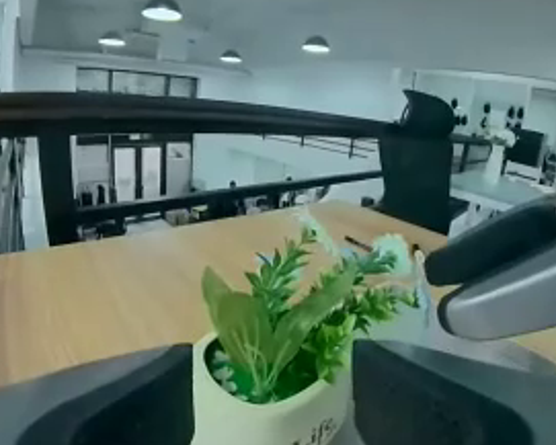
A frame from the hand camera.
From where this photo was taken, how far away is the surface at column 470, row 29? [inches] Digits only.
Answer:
168.0
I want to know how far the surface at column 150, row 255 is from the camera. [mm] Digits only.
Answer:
504
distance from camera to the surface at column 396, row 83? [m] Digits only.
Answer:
5.640
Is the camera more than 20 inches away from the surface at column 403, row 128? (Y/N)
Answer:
Y
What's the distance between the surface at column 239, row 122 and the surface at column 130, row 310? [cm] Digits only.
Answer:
51.8
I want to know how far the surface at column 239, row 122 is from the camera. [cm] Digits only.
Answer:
72.9
